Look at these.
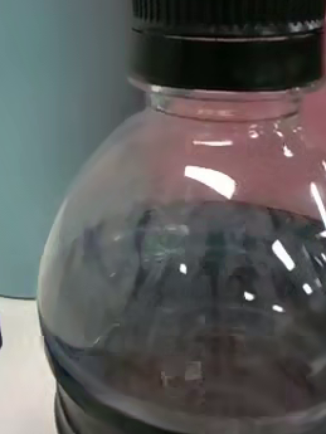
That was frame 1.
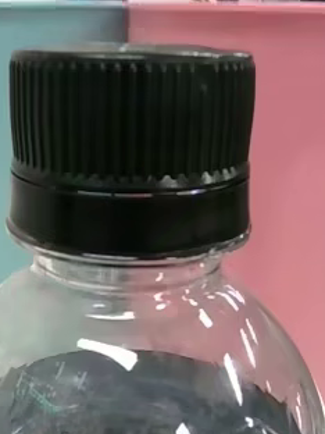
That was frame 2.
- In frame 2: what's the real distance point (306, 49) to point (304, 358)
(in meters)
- 0.148 m
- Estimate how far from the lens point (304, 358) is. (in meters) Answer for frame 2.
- 0.279 m
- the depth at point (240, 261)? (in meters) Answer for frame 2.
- 0.259 m
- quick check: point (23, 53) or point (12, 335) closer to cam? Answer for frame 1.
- point (23, 53)
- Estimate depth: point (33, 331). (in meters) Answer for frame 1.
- 0.261 m
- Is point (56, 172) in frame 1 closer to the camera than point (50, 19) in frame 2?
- yes
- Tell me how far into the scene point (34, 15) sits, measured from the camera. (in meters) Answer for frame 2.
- 0.296 m
